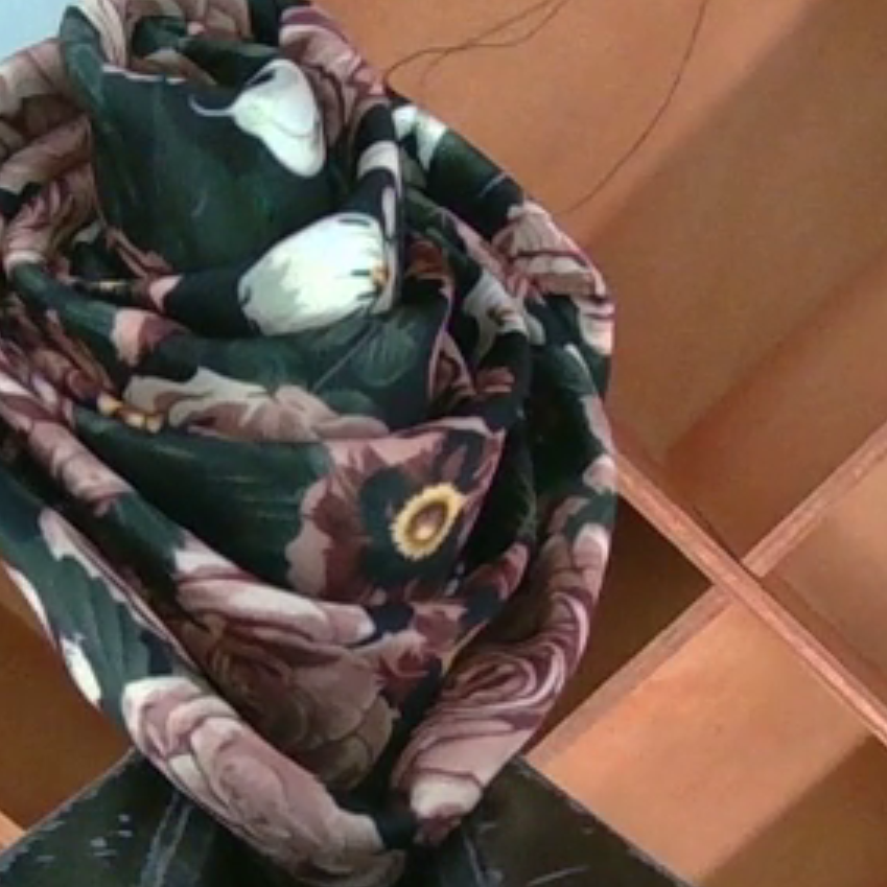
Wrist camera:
**Which border of the image, right or left, is nearer to the black rose-printed fabric necktie?**
left

**Looking at a transparency of this image from its reverse side, is the black rose-printed fabric necktie to the left or right?**
right

